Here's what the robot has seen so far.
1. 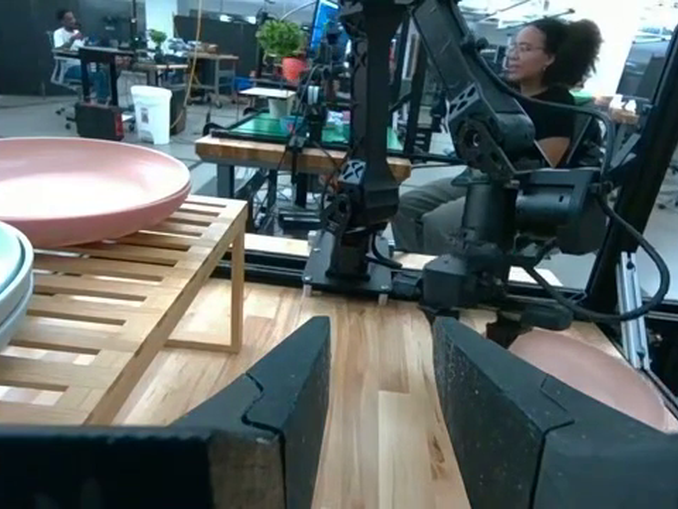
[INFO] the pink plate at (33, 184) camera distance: 36 centimetres.
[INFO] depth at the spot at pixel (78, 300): 25 centimetres.
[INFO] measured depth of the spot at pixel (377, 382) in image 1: 48 centimetres.
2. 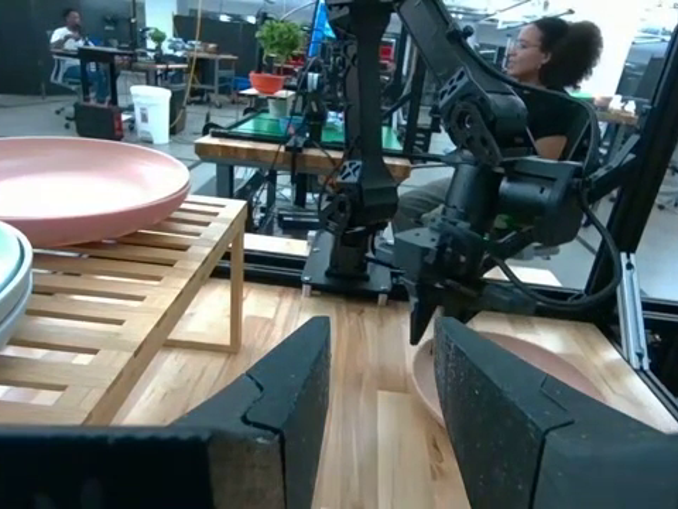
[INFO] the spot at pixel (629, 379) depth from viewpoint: 53 centimetres.
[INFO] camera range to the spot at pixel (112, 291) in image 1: 27 centimetres.
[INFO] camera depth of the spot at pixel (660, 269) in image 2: 295 centimetres.
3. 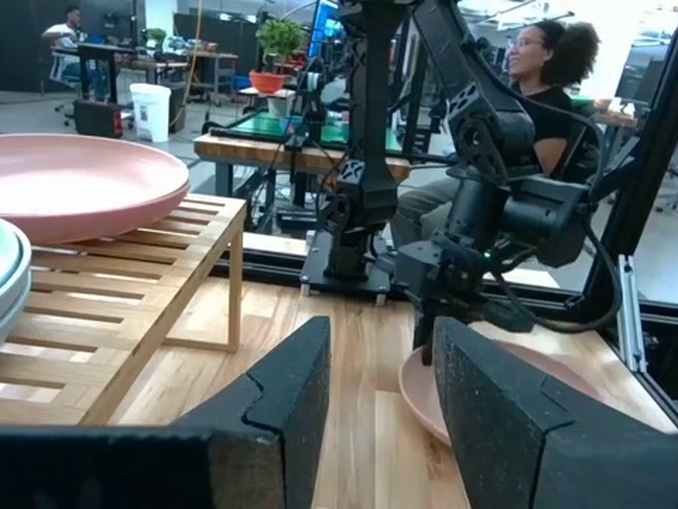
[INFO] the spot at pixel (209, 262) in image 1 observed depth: 33 centimetres.
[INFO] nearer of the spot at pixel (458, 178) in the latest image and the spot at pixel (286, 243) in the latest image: The spot at pixel (458, 178) in the latest image.
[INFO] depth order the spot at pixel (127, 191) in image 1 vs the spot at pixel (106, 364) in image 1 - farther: The spot at pixel (127, 191) in image 1.
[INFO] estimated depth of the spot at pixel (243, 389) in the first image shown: 7 centimetres.
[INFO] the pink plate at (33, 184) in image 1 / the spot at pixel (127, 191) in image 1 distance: 7 centimetres.
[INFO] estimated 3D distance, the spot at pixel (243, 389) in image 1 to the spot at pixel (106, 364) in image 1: 17 centimetres.
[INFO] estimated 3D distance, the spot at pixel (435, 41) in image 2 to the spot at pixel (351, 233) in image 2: 27 centimetres.
